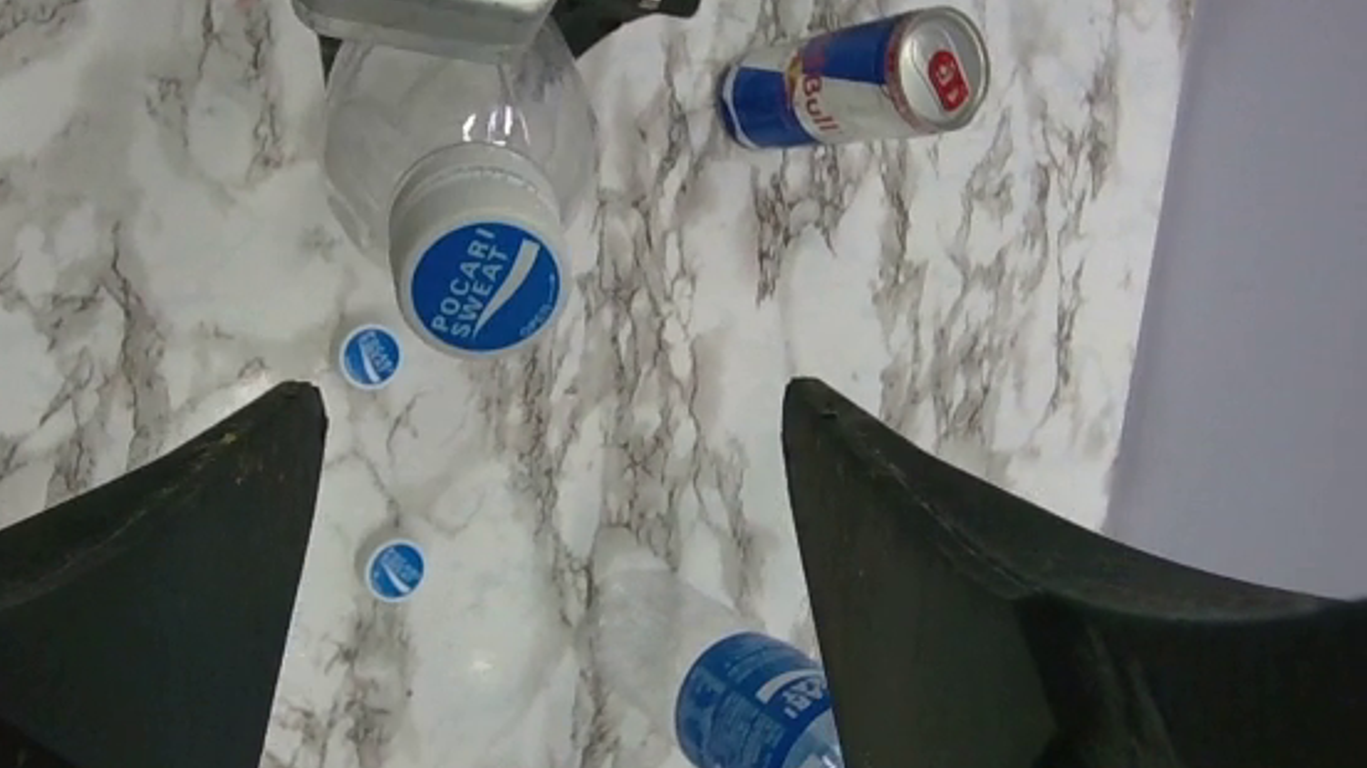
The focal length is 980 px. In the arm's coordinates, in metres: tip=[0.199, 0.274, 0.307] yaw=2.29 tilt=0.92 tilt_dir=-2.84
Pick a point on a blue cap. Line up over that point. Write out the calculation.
Blue cap: at (484, 278)
Where the gripper would land: (249, 289)
Gap right in the image: about -0.004 m
Gap up in the image: about 0.018 m
Image right, in the arm's axes = (cos(yaw), sin(yaw)) = (cos(2.29), sin(2.29)) = (-0.659, 0.752)
Image up, in the arm's axes = (-sin(yaw), cos(yaw)) = (-0.752, -0.659)
Move = gap right * image right + gap up * image up = -0.004 * (-0.659, 0.752) + 0.018 * (-0.752, -0.659) = (-0.011, -0.015) m
Target = tip + move = (0.199, 0.274) + (-0.011, -0.015) = (0.188, 0.259) m
Length of the move = sqrt((-0.011)^2 + (-0.015)^2) = 0.019 m
Lined up already (within 0.02 m)? 0.019 < 0.02, so yes
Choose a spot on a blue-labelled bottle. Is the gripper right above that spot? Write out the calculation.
Blue-labelled bottle: at (751, 717)
Where the gripper would land: (249, 289)
Gap right in the image: about 0.155 m
Gap up in the image: about -0.161 m
Image right, in the arm's axes = (cos(yaw), sin(yaw)) = (cos(2.29), sin(2.29)) = (-0.659, 0.752)
Image up, in the arm's axes = (-sin(yaw), cos(yaw)) = (-0.752, -0.659)
Move = gap right * image right + gap up * image up = 0.155 * (-0.659, 0.752) + (-0.161) * (-0.752, -0.659) = (0.019, 0.223) m
Target = tip + move = (0.199, 0.274) + (0.019, 0.223) = (0.218, 0.497) m
Length of the move = sqrt(0.019^2 + 0.223^2) = 0.224 m
Lined up (within 0.02 m)? 0.224 >= 0.02, so no
